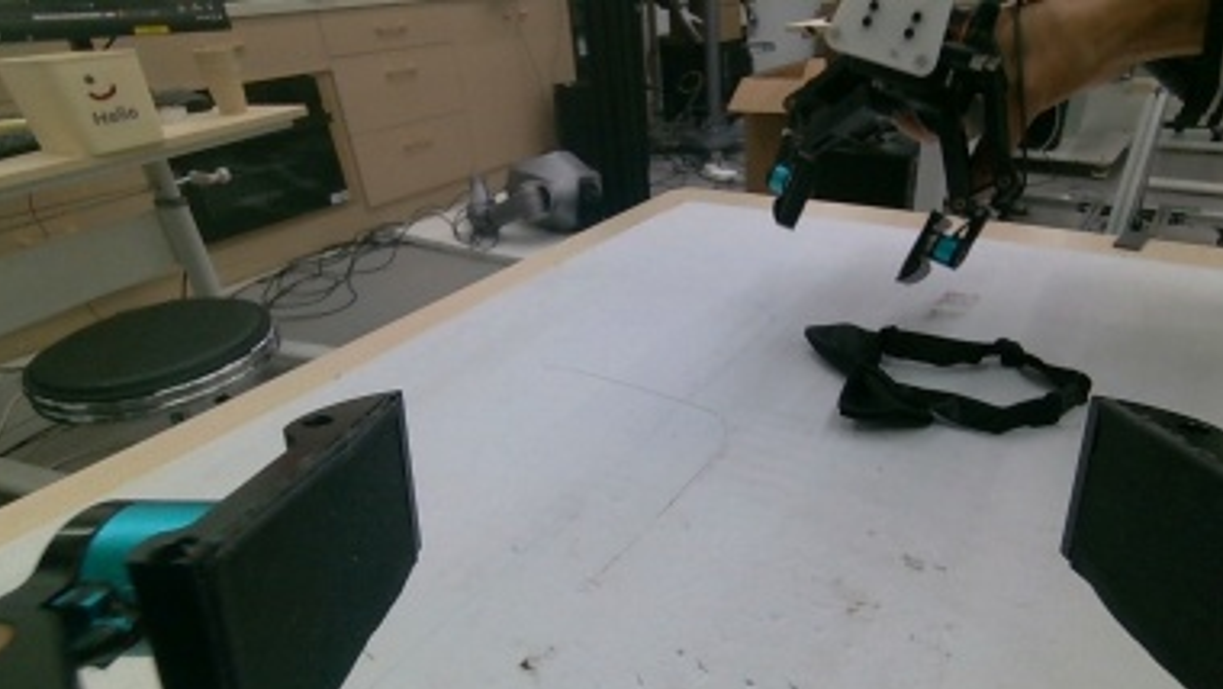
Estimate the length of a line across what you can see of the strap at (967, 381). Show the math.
True size ≈ 12.7 cm
Edge pixels: (842, 373), (1089, 389)
Size in pixels = √((1089 - 842)² + (389 - 373)²) = 248 px
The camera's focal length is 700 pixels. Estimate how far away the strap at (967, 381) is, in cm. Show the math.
Depth = focal length × true size / size in pixels = 700 × 12.7 / 248 = 35.8 cm
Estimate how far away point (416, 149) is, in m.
2.81
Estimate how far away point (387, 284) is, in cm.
226.8
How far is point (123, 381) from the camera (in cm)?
91.2
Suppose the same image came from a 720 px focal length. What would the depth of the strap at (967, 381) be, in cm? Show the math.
Depth = focal length × true size / size in pixels = 720 × 12.7 / 248 = 36.9 cm
